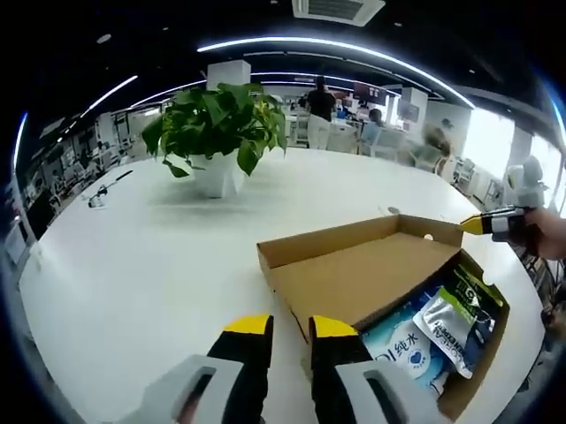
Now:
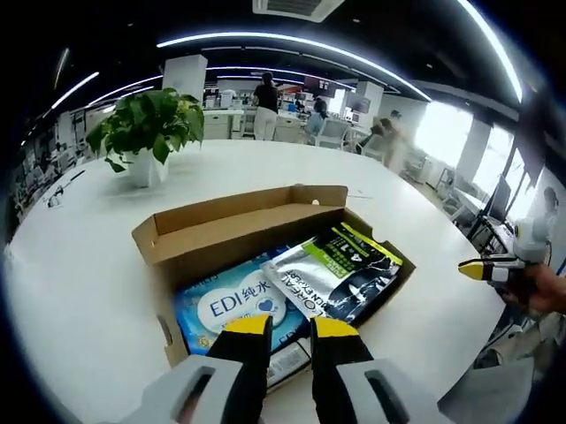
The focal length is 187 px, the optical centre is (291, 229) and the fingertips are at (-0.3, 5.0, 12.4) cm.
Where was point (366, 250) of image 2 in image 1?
[479, 293]
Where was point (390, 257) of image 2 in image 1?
[495, 299]
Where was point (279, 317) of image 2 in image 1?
[425, 367]
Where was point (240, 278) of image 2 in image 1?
[390, 333]
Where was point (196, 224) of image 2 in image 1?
[310, 258]
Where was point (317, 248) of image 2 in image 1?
[450, 295]
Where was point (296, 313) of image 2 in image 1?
[436, 360]
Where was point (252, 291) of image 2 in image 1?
[403, 345]
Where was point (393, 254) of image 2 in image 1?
[497, 297]
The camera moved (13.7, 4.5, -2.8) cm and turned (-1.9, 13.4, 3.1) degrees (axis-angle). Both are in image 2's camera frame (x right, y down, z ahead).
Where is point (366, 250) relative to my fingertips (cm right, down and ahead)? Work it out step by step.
Match in image 1: (479, 293)
Lens distortion: too large to triangulate
Depth ≈ 24.8 cm
Right of the camera ≈ 10.6 cm
Down from the camera ≈ 2.9 cm
Offset = (right, down, depth) - fingertips = (10.6, 2.9, 24.8) - (-0.3, 5.0, 12.4) = (10.9, -2.1, 12.4) cm
Would the fingertips close on that exact spot? no
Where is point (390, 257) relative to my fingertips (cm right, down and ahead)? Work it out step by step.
Match in image 1: (495, 299)
Lens distortion: too large to triangulate
Depth ≈ 23.3 cm
Right of the camera ≈ 13.8 cm
Down from the camera ≈ 3.9 cm
Offset = (right, down, depth) - fingertips = (13.8, 3.9, 23.3) - (-0.3, 5.0, 12.4) = (14.1, -1.1, 10.9) cm
Would the fingertips close on that exact spot? no
